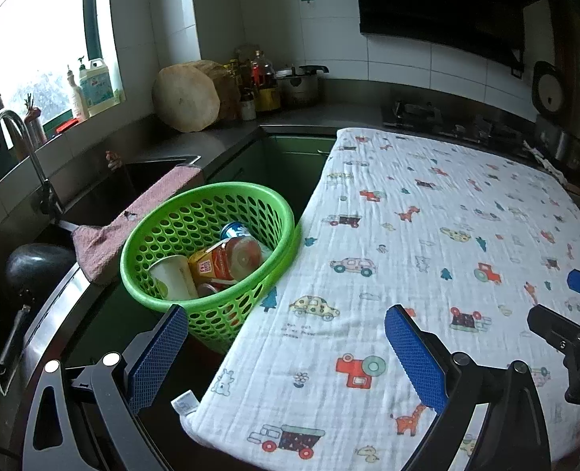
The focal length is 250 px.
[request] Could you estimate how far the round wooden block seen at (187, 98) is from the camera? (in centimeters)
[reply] about 77.7 centimeters
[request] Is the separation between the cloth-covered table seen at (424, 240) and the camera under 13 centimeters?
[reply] no
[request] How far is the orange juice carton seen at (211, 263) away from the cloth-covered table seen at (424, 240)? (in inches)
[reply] about 12.0 inches
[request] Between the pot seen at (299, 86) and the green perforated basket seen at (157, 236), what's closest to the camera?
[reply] the green perforated basket
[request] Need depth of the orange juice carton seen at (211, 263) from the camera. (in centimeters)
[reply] about 34.3 centimeters
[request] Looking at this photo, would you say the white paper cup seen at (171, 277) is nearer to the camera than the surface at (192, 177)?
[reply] yes
